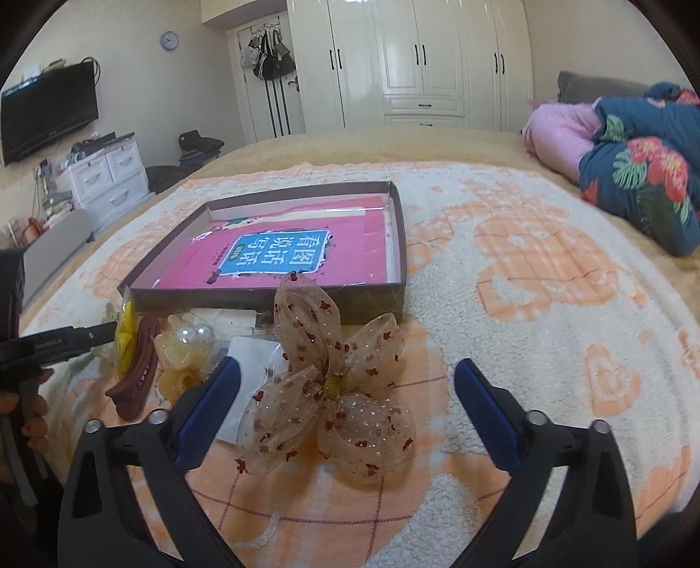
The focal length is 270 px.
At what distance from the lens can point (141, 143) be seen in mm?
1419

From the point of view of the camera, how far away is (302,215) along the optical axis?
36.9 cm

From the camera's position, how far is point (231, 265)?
0.287 m

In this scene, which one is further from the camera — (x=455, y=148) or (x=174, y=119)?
(x=174, y=119)

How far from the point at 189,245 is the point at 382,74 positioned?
2.577 meters

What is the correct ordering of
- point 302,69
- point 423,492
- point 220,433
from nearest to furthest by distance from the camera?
point 423,492
point 220,433
point 302,69

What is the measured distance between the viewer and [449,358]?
0.163 metres

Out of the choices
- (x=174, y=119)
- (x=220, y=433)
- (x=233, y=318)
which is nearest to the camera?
(x=220, y=433)

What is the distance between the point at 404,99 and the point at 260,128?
1.848 meters

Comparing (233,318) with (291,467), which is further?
(233,318)

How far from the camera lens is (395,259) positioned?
25.7cm

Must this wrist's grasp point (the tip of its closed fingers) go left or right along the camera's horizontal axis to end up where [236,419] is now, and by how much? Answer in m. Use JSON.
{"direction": "left", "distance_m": 0.062}

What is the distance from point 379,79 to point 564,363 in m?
2.738

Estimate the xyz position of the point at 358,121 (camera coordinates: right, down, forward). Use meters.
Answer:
(0.104, -1.624, 2.279)

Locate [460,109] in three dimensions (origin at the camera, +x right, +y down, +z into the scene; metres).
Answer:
(1.094, -1.711, 2.008)

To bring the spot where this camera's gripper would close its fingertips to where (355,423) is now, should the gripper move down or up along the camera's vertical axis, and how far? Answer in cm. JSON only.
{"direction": "down", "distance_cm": 2.6}

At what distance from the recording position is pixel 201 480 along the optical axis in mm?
106

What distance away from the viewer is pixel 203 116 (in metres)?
2.084

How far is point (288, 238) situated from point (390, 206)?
0.141m

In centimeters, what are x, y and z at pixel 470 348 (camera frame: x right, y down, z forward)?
(8.3, 4.2, 16.5)

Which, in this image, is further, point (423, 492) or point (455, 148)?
point (455, 148)

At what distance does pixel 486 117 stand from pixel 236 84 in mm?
2953

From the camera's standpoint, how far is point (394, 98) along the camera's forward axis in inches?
81.84

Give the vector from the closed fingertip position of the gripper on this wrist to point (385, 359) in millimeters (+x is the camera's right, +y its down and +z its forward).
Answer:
(18, 1, 5)

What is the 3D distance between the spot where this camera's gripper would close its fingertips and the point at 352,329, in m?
0.072

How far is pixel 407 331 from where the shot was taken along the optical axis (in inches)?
7.45

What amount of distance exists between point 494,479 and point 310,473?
95mm
